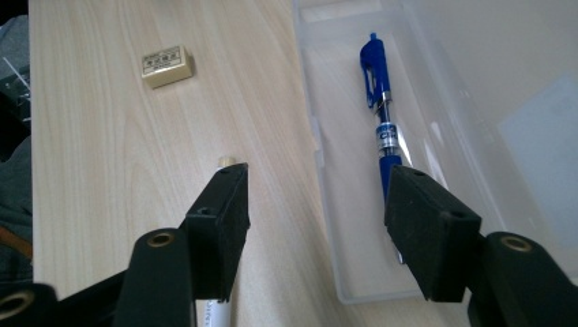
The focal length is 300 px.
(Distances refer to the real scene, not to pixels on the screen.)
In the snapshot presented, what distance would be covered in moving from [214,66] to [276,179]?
0.336ft

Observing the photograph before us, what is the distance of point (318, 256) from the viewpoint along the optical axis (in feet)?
0.498

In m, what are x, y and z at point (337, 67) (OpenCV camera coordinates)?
(0.033, -0.066, 0.202)

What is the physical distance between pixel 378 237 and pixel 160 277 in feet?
0.398

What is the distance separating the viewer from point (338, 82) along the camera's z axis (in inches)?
7.76

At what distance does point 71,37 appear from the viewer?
0.249 meters

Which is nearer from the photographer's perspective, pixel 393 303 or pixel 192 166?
pixel 393 303

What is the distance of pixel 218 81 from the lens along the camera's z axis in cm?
21.0

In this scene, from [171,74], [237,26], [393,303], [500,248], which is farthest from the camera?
[237,26]

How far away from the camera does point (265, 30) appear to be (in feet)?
0.742

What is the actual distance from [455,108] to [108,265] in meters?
0.221

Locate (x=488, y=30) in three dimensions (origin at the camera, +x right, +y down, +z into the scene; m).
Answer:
(0.137, -0.091, 0.201)

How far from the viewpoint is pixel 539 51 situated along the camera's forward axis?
190 millimetres

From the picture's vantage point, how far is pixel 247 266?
0.154 m

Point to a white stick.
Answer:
(225,162)

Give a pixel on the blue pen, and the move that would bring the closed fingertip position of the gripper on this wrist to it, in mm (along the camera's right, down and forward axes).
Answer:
[378,82], offset (45, -56, 67)

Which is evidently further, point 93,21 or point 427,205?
point 93,21

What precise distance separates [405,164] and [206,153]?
0.119 meters

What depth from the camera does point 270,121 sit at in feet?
0.623
